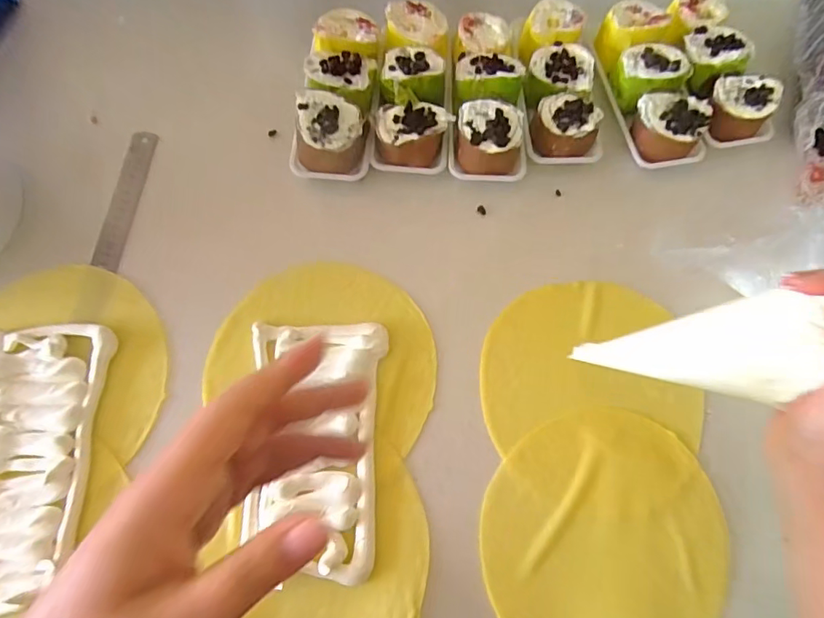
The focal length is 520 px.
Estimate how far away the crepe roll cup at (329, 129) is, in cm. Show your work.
Edge pixels: (329, 91), (329, 178)
True size ≈ 8.7 cm
Size in the image = 178 - 91 = 87 px
Distance from the camera = focal length · true size / size in the image = 520 · 8.7 / 87 = 52.0 cm
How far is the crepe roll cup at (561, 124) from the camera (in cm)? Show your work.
Edge pixels: (528, 124), (600, 123)
True size ≈ 7.4 cm
Size in the image = √((600 - 528)² + (124 - 123)²) = 72 px
Distance from the camera = focal length · true size / size in the image = 520 · 7.4 / 72 = 53.4 cm
